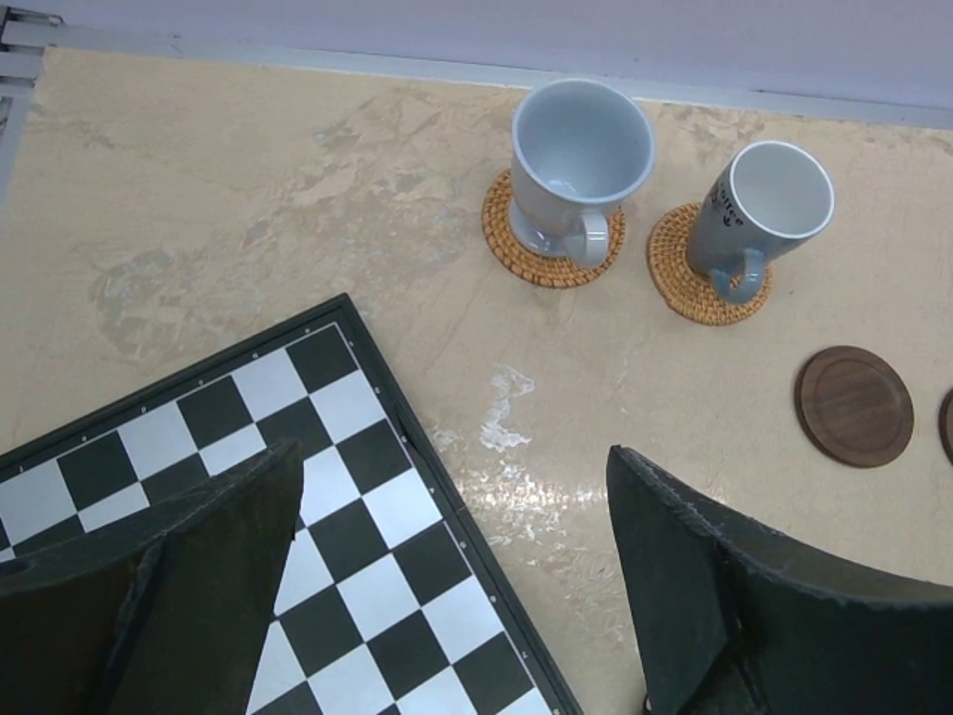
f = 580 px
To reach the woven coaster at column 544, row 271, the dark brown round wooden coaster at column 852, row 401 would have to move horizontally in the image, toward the left.
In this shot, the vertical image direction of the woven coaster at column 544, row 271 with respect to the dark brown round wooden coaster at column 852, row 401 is up.
